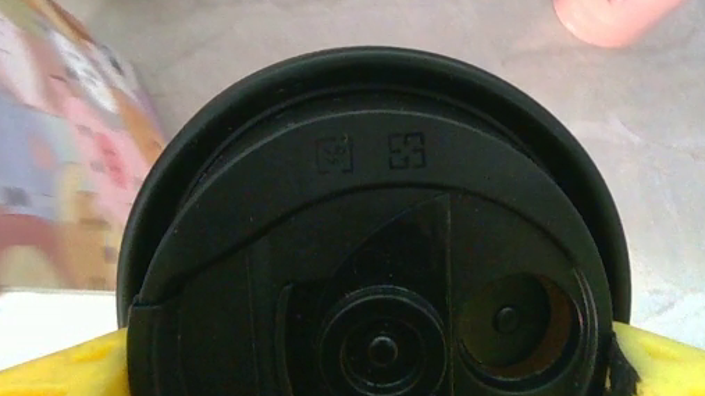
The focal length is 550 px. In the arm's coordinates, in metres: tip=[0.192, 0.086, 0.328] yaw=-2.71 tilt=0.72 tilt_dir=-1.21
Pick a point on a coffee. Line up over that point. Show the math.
Coffee: at (373, 273)
Spot straight below the gripper: (375, 354)
Offset right in the image ~ -0.002 m
Offset up in the image ~ 0.013 m
Image right, in the arm's axes = (cos(yaw), sin(yaw)) = (cos(-2.71), sin(-2.71)) = (-0.908, -0.418)
Image up, in the arm's axes = (-sin(yaw), cos(yaw)) = (0.418, -0.908)
Move = offset right * image right + offset up * image up = -0.002 * (-0.908, -0.418) + 0.013 * (0.418, -0.908) = (0.007, -0.011) m
Goal = tip + move = (0.192, 0.086) + (0.007, -0.011) = (0.199, 0.075) m
Distance to move = sqrt(0.007**2 + (-0.011)**2) = 0.013 m
Lined up before moving (within 0.02 m)? 0.013 < 0.02, so yes
